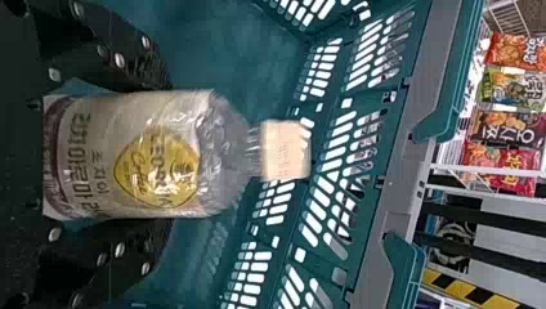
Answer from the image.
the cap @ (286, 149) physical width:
2.7 cm
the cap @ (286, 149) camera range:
15.2 cm
